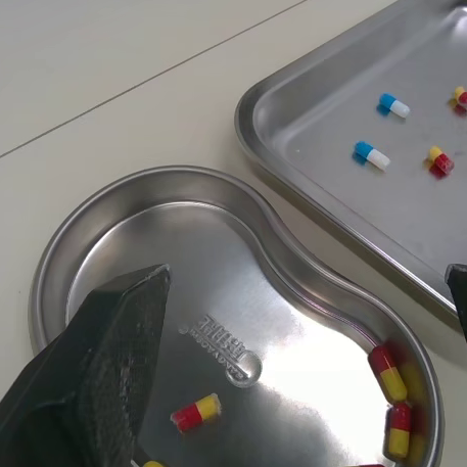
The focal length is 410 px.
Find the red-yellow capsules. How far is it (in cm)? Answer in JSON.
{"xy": [197, 410], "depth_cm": 15.8}
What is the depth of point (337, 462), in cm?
15.1
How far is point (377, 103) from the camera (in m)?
0.276
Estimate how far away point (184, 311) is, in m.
0.178
